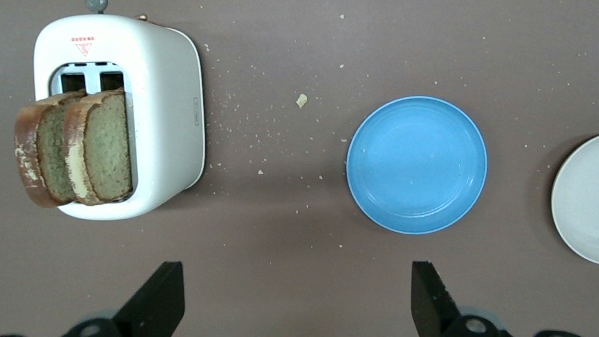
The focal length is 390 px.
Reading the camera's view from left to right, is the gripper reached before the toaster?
no
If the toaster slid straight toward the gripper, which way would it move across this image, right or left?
right
